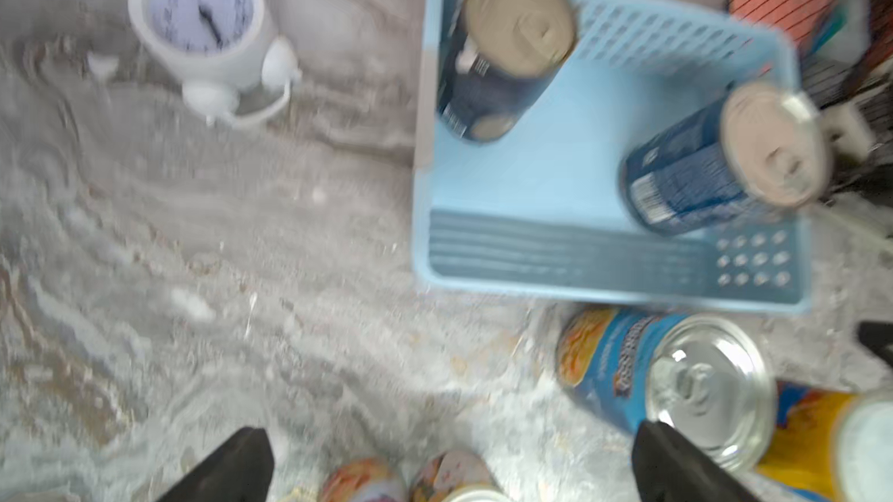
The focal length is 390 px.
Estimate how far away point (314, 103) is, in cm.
31.3
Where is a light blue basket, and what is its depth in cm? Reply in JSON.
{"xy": [525, 223], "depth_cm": 32.8}
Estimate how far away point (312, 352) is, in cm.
28.3
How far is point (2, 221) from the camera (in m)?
0.26
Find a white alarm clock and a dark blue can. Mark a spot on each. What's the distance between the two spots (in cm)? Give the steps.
White alarm clock: at (199, 15), depth: about 27.9 cm
Dark blue can: at (739, 161), depth: about 24.6 cm
Gap across the image: about 37.9 cm
Depth gap = 27.9 - 24.6 = 3.3 cm
Straight-line distance = sqrt(gap across the image^2 + depth gap^2) = sqrt(37.9^2 + 3.3^2) = 38.0 cm
